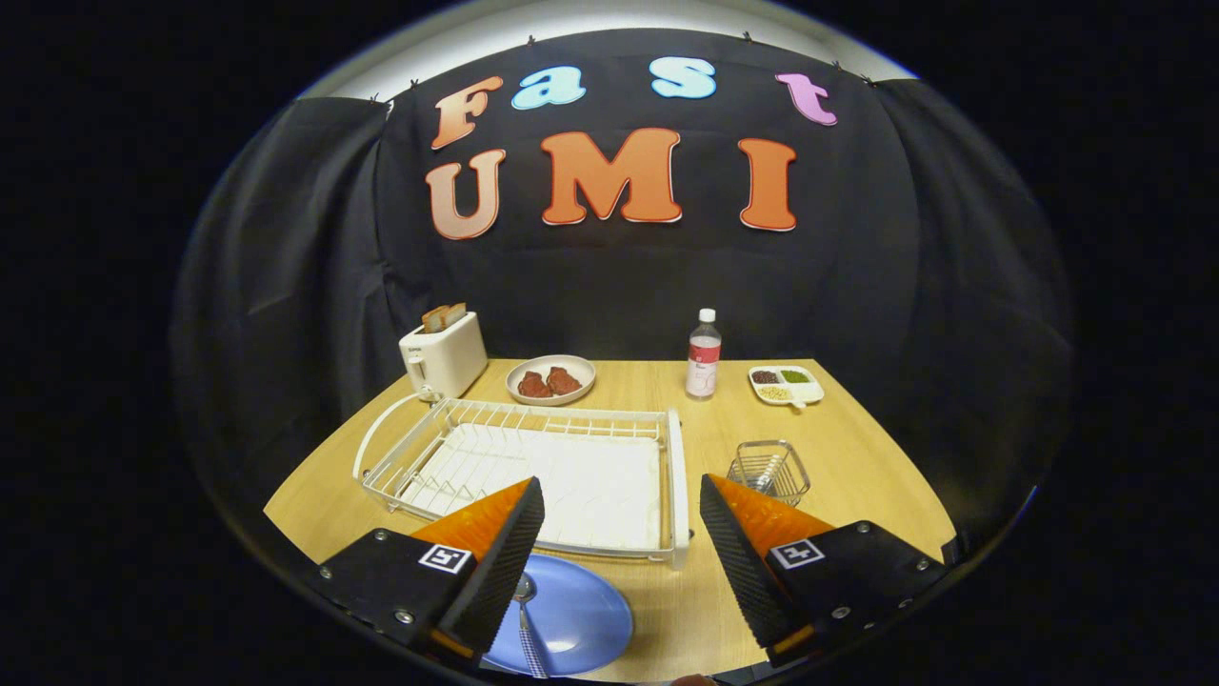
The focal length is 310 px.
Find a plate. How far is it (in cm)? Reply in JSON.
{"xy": [577, 365], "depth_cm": 70.4}
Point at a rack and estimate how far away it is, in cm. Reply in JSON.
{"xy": [603, 455], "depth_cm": 43.3}
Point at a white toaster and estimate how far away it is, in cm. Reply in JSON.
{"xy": [446, 353], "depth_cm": 53.7}
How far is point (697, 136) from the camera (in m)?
0.541
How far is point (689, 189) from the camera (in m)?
0.612
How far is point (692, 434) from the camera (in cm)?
48.5
